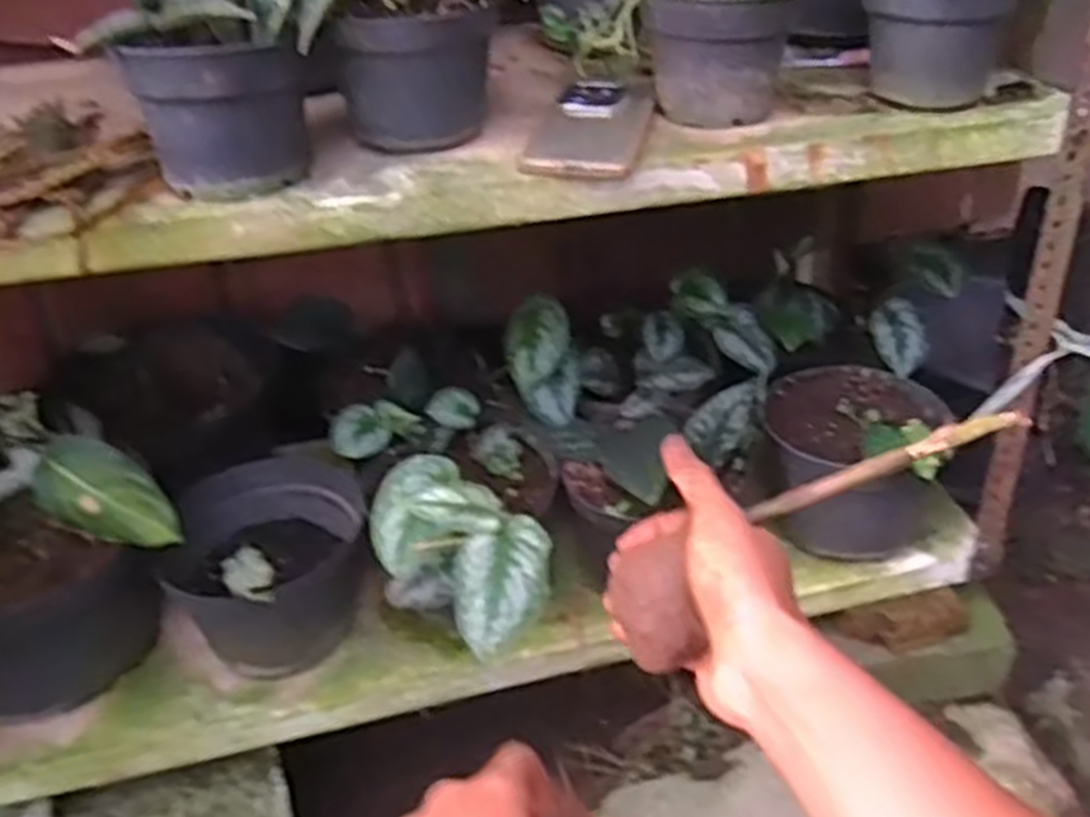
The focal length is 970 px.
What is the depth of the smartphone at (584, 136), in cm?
69.7
